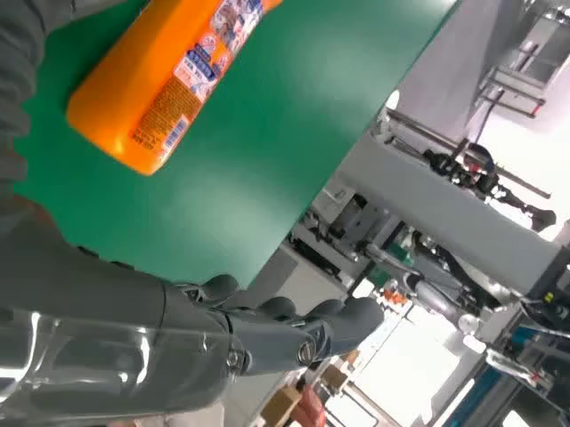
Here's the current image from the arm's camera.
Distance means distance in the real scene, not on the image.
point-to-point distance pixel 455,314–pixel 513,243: 0.43 metres
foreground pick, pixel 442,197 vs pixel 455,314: Pixel 442,197
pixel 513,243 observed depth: 1.27 metres
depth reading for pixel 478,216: 1.30 metres
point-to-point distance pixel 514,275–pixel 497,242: 0.12 metres
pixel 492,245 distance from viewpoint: 1.28 metres
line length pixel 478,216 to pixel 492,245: 0.10 metres
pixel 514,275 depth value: 1.26 metres
